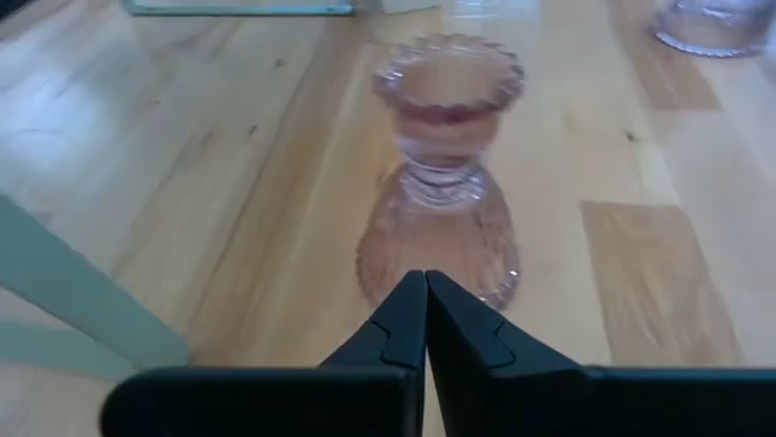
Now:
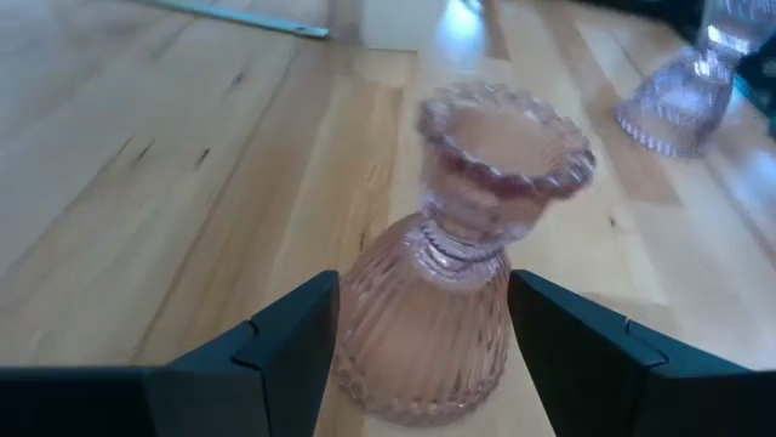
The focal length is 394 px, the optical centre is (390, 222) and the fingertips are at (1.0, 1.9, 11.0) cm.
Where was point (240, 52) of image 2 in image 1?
[280, 40]
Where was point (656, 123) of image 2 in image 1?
[698, 27]
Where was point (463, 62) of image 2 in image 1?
[486, 6]
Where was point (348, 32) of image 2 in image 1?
[372, 3]
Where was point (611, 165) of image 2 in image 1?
[638, 82]
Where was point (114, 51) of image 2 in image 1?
[182, 59]
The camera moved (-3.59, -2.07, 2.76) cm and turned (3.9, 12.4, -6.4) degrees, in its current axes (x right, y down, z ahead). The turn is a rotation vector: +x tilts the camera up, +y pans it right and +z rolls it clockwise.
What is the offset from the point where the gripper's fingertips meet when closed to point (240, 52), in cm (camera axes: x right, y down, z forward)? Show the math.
Match in image 1: (280, 40)
Lens distortion: small
Without the rotation = (280, 40) rotated by (-3.9, -12.4, 6.4) degrees = (207, 42)
Disparity in x = 207 - 240 = -33 px
Pixels from centre = 207 - 390 = -183 px
Depth = (focal length · move right - pixels from centre · move ahead) / disparity = (394 · (-3.59) - (-183) · 2.76) / (-33) = (-1414.46 - (-505.08)) / (-33) = -909.38 / (-33) = 27.6 cm
Right of the camera = (x - centre x) · depth / focal length = (240 - 390) · 27.6 / 394 = -10.5 cm
Down from the camera = (y - centre y) · depth / focal length = (52 - 222) · 27.6 / 394 = -11.9 cm
Offset = (right, down, depth) - fingertips = (-10.5, -11.9, 27.6) - (1.0, 1.9, 11.0) = (-11.5, -13.8, 16.6) cm
Would the fingertips close on that exact spot? no
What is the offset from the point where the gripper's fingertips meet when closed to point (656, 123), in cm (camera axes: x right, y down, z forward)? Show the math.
Match in image 1: (698, 27)
Lens distortion: small
Without the rotation = (698, 27) rotated by (-3.9, -12.4, 6.4) degrees = (588, 107)
Disparity in x = 588 - 656 = -68 px
Pixels from centre = 588 - 390 = 198 px
Depth = (focal length · move right - pixels from centre · move ahead) / disparity = (394 · (-3.59) - 198 · 2.76) / (-68) = (-1414.46 - 546.48) / (-68) = -1960.94 / (-68) = 28.8 cm
Right of the camera ≈ 19.7 cm
Down from the camera ≈ -7.4 cm
Offset = (right, down, depth) - fingertips = (19.7, -7.4, 28.8) - (1.0, 1.9, 11.0) = (18.7, -9.3, 17.8) cm
Would the fingertips close on that exact spot? no
